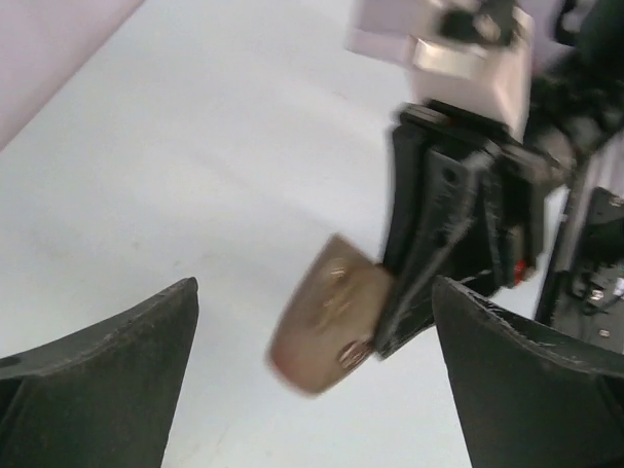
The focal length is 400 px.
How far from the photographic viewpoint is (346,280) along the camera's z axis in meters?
0.211

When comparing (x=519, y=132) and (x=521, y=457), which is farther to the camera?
(x=519, y=132)

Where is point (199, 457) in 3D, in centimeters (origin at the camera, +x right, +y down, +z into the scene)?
(-11.8, 23.4, 41.9)

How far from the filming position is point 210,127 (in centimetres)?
53.0

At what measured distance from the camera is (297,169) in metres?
0.537

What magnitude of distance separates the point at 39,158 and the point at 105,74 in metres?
0.138

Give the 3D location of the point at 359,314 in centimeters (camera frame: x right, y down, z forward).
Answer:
(2.5, 4.2, 21.0)

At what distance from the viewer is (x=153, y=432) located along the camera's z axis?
0.360ft

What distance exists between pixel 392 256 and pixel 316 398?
0.310 metres

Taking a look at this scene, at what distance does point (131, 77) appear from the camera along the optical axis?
530 mm

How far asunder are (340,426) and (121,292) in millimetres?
290

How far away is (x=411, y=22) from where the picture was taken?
0.438ft

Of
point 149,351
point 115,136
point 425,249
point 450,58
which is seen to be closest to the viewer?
point 149,351

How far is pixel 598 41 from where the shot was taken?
0.177 metres

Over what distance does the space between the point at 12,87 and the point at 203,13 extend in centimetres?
26.8

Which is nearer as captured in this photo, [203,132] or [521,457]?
[521,457]

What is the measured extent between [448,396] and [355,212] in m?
0.259

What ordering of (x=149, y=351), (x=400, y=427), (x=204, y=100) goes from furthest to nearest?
1. (x=204, y=100)
2. (x=400, y=427)
3. (x=149, y=351)

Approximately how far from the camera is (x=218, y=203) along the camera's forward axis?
0.503 metres

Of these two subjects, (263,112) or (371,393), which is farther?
(263,112)

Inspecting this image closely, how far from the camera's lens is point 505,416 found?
0.091m

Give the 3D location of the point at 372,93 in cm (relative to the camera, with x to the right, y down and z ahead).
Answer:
(9.1, -21.1, 59.7)

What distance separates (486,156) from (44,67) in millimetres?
531
